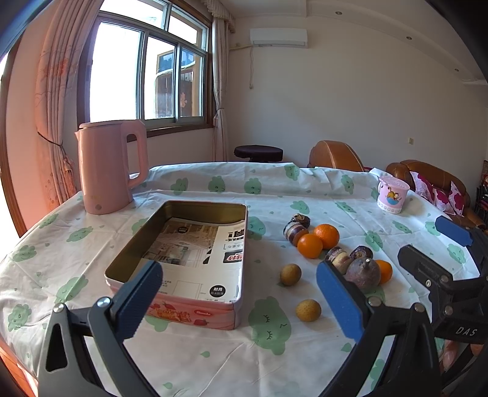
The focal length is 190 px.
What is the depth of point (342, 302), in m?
0.071
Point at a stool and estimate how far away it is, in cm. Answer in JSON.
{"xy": [258, 153], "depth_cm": 206.7}
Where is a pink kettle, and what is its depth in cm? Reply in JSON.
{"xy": [107, 185], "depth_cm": 35.0}
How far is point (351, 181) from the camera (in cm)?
48.4
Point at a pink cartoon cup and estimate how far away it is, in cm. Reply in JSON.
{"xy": [392, 189], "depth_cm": 37.5}
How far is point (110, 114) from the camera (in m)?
0.976
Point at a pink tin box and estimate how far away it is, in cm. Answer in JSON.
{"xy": [197, 240], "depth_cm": 29.6}
